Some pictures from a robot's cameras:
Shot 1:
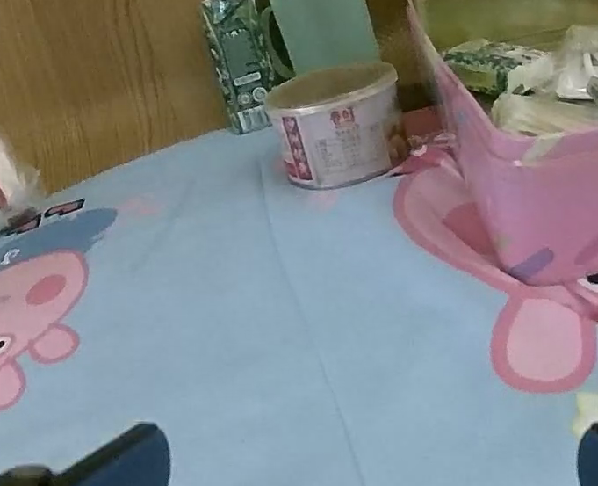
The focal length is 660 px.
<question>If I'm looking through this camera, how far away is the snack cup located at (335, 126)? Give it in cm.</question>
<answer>Approximately 36.4 centimeters.</answer>
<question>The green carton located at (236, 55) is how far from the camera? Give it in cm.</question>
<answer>Close to 51.3 centimeters.</answer>
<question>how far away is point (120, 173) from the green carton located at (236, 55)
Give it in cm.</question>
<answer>Looks like 13.5 centimeters.</answer>
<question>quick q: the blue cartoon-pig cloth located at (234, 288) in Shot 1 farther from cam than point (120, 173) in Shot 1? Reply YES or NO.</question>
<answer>NO</answer>
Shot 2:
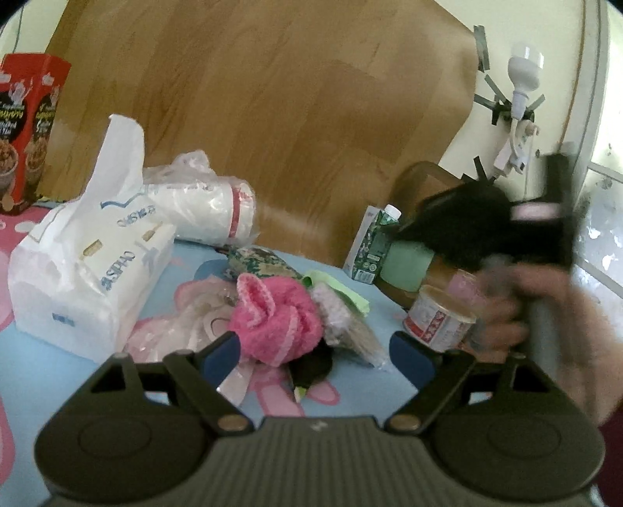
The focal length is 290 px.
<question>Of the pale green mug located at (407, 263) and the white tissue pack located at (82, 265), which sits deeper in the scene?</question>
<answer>I think the pale green mug.</answer>
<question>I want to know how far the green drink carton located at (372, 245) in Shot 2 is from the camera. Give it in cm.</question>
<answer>Maybe 43.8 centimeters.</answer>
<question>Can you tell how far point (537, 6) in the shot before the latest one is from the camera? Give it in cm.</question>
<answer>About 47.3 centimeters from the camera.</answer>
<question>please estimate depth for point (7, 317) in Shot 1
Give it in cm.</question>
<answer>It's roughly 36.7 centimeters from the lens.</answer>
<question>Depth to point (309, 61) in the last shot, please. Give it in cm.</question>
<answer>Approximately 34.3 centimeters.</answer>
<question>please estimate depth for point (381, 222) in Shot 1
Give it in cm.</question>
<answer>Looks like 33.2 centimeters.</answer>
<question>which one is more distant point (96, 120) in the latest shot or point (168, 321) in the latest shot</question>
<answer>I'd go with point (96, 120) in the latest shot.</answer>
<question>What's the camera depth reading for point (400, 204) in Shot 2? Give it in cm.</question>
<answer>49.2 centimeters from the camera.</answer>
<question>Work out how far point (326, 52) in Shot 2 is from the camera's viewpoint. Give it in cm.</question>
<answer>Close to 34.1 centimeters.</answer>
